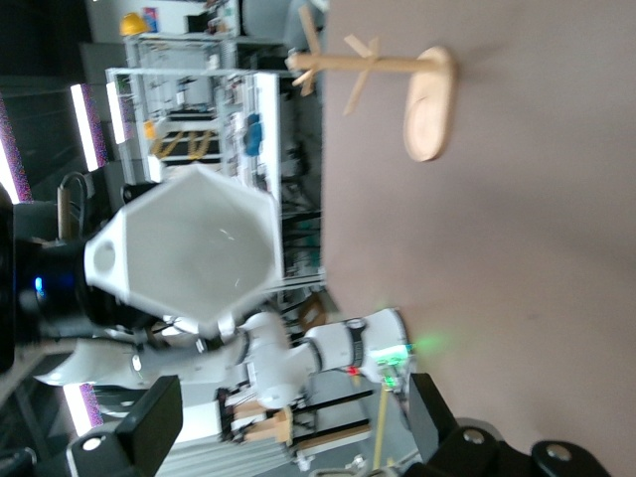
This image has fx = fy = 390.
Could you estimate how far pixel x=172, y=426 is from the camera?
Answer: 140 mm
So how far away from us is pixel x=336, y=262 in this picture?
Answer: 1577 mm
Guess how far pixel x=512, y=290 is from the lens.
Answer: 643 mm
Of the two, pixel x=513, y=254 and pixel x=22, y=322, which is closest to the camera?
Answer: Pixel x=22, y=322
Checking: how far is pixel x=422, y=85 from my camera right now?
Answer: 808 mm
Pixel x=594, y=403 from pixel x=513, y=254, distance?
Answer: 236 mm
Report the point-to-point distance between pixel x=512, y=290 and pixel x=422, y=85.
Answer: 455 mm
